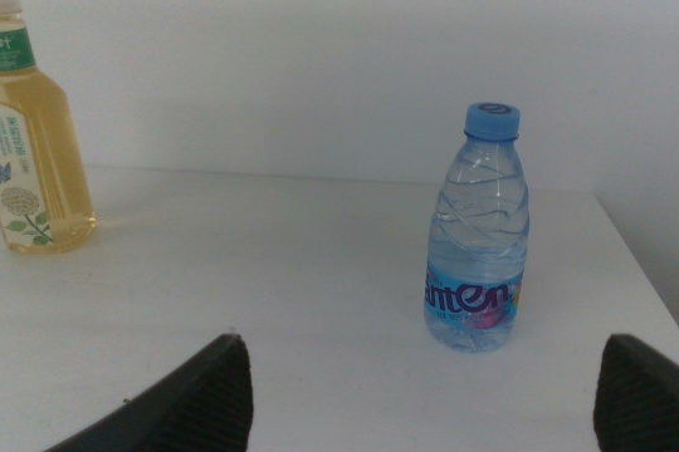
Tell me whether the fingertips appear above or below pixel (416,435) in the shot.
Above.
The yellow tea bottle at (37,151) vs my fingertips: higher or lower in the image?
Higher.
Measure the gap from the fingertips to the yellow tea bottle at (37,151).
44 centimeters.
